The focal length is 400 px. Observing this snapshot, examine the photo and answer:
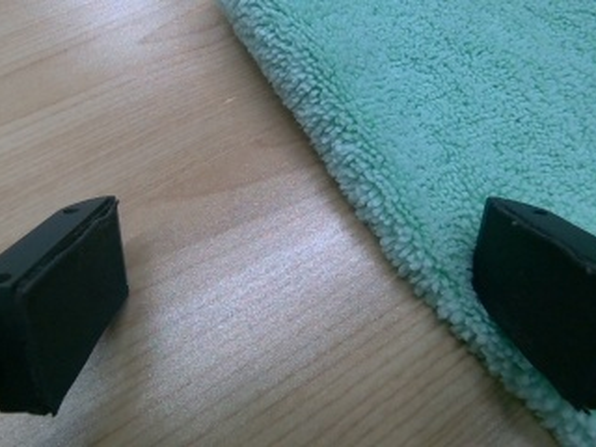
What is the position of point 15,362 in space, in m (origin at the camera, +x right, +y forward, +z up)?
(-0.043, 0.058, -0.021)

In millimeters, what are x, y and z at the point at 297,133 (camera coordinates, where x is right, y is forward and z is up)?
(0, 118, 26)

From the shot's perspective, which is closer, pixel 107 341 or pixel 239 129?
pixel 107 341

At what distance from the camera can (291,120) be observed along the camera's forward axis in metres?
0.120

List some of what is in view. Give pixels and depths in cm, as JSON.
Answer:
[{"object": "towel", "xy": [492, 103], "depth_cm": 12.0}]

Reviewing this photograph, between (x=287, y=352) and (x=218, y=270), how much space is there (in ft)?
0.085

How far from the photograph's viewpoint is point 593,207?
10.7cm

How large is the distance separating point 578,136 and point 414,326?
7.3 cm

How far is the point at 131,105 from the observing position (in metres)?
0.118

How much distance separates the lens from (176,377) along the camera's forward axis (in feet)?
0.291

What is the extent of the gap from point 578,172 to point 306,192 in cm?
7.2

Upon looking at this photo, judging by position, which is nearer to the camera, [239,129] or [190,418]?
[190,418]

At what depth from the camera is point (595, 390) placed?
0.222 ft

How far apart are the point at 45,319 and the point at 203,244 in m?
0.046

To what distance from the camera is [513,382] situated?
90 millimetres

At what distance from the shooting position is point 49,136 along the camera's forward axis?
111 mm

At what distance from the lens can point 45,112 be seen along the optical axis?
4.50 inches
